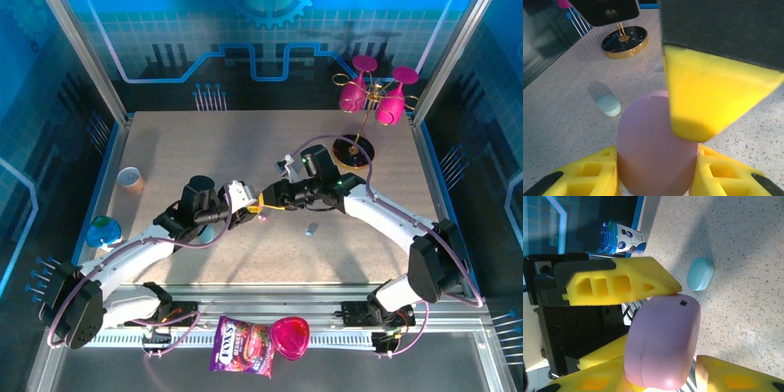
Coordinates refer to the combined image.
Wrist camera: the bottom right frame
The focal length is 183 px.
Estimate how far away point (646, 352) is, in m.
0.072
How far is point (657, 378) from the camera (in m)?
0.071
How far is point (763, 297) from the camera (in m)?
0.244
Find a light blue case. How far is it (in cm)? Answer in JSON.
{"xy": [700, 273], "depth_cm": 30.9}
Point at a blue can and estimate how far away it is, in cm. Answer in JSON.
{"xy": [623, 239], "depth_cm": 48.5}
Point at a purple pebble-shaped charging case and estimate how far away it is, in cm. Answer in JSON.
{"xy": [664, 341], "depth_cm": 7.1}
